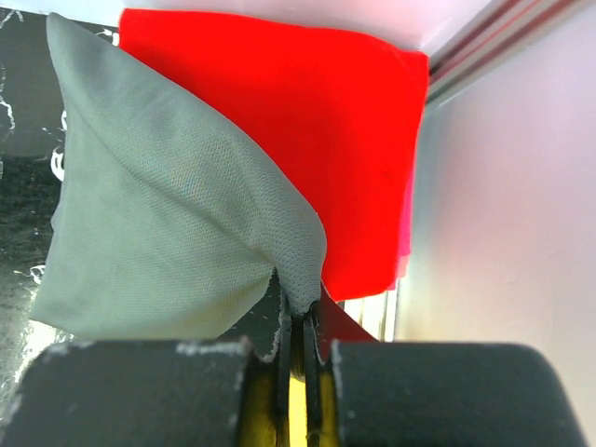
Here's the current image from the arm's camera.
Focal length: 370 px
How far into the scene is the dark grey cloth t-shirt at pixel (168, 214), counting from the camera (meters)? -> 0.166 m
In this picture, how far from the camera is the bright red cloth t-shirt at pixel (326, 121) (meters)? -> 0.284 m
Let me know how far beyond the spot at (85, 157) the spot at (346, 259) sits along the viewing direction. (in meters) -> 0.093 m
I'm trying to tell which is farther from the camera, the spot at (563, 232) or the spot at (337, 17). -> the spot at (337, 17)
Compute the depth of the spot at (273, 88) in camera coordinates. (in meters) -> 0.277 m
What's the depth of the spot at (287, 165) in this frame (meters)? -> 0.282 m
